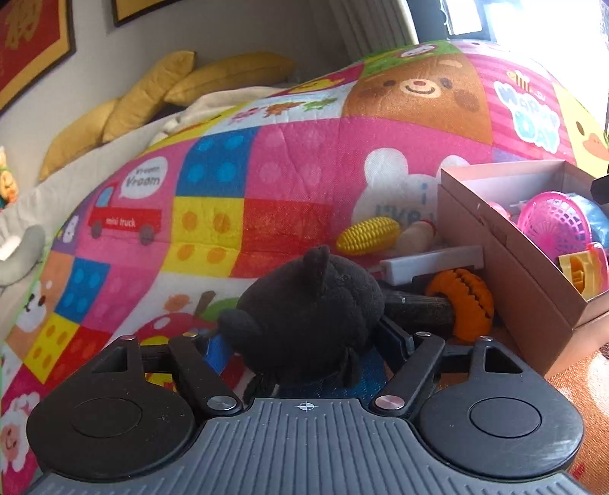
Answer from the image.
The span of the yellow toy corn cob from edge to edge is three centimetres.
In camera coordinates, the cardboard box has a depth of fifteen centimetres.
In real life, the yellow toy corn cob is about seven centimetres long.
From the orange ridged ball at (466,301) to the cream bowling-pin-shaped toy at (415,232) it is ten centimetres.
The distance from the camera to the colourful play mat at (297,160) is twenty-nine centimetres.
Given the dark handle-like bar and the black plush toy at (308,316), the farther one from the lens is the dark handle-like bar.
